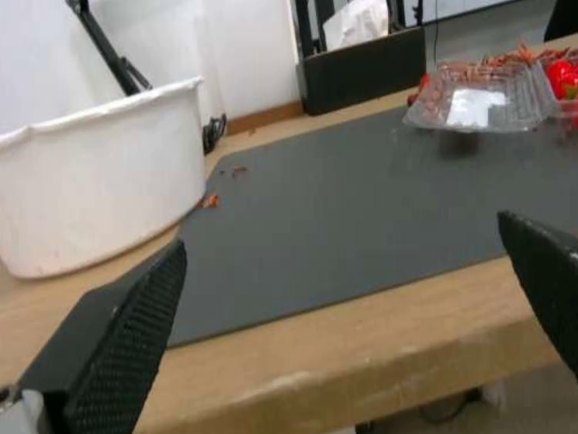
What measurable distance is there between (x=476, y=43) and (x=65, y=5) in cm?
273.9

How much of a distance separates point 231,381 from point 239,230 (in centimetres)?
15.0

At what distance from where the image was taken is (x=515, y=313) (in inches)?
6.08

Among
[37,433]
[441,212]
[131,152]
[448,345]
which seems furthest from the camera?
[131,152]

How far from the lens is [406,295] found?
18.5cm

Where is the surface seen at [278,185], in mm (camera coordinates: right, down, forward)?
(-9, -24, 380)

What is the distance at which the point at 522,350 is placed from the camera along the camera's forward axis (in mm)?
155

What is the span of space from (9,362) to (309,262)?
0.183 meters

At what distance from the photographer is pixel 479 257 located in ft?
0.633

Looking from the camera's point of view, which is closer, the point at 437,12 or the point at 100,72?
the point at 100,72

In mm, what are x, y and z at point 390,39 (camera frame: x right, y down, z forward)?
(182, -238, 661)

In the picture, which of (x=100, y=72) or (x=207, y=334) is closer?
(x=207, y=334)

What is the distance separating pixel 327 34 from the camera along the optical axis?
724 millimetres

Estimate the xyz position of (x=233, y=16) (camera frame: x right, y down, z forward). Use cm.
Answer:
(-10.2, -27.6, 69.5)

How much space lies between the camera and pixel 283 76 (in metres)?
0.729

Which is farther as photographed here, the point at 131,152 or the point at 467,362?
the point at 131,152

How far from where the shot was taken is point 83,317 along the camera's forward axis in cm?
8.9

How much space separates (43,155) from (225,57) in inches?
18.79

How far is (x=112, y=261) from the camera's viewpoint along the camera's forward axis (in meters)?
0.325

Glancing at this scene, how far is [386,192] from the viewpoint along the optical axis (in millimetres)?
294

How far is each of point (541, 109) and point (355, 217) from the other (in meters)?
0.155

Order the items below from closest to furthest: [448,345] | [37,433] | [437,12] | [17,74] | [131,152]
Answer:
[37,433] → [448,345] → [131,152] → [17,74] → [437,12]

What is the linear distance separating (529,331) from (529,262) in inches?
2.74
